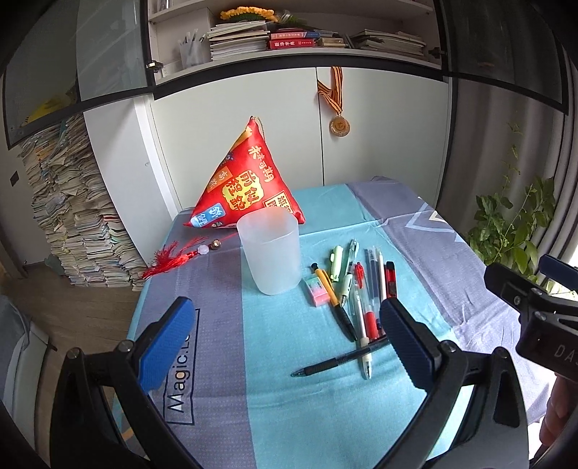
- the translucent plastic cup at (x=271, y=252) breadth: 7 centimeters
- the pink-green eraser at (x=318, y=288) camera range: 28 centimeters
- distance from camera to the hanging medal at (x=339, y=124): 61 centimeters
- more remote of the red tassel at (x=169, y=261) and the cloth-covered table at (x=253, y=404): the red tassel
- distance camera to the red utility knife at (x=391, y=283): 27 centimeters
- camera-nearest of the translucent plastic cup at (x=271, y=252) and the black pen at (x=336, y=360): the black pen
